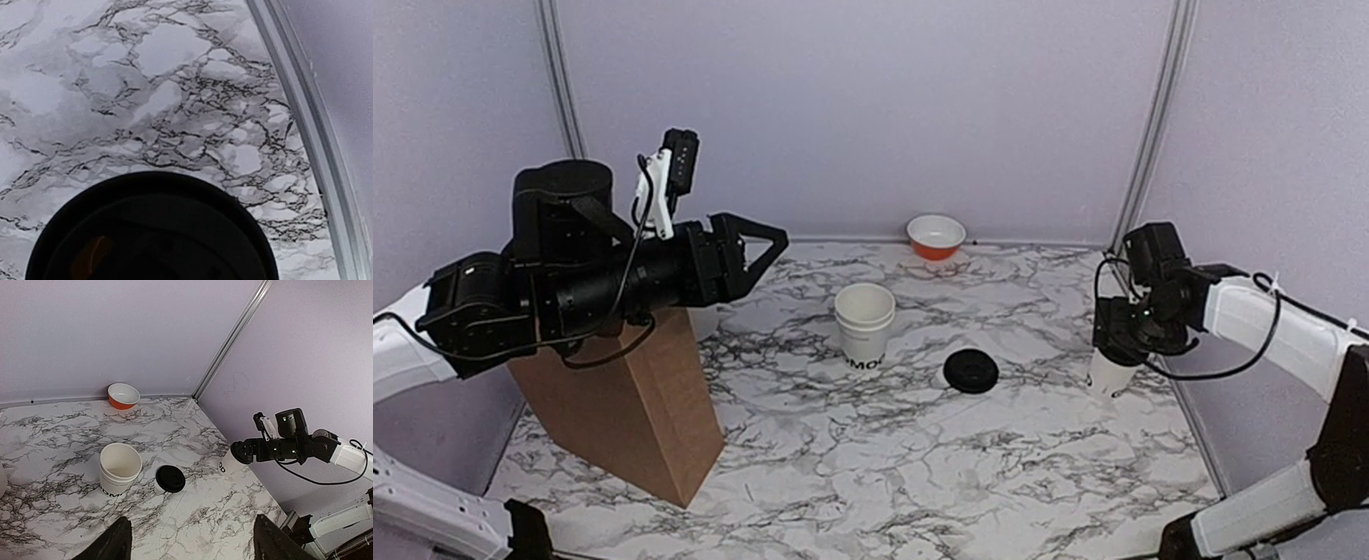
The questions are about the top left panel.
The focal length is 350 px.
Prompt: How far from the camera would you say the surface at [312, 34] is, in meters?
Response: That's 0.307 m.

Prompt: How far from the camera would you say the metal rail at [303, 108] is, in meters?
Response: That's 0.277 m.

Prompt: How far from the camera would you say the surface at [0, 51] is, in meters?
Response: That's 0.230 m.

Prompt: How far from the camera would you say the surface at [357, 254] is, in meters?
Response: That's 0.262 m.

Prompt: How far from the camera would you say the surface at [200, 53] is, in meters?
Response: That's 0.258 m.

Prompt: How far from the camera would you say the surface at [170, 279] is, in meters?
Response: That's 0.099 m.

